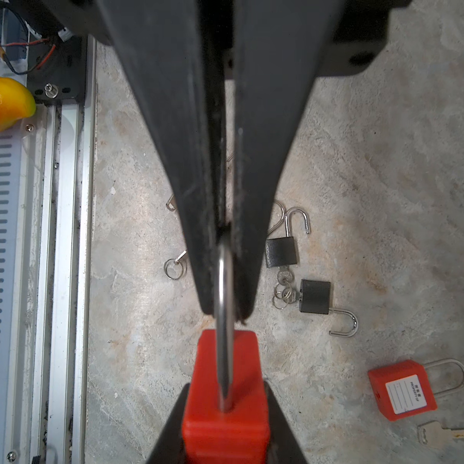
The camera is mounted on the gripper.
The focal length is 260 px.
**Question:** Once the photo is flipped left to right, which side of the frame holds the padlock at <401, 387>, right or left? Answer in JSON.
**Answer:** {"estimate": "left"}

**Question:** Imagine wiping the image blank with a sideways stroke beginning at the right border. Does the padlock at <401, 387> vanish ahead of the centre point? Answer in JSON.
**Answer:** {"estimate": "yes"}

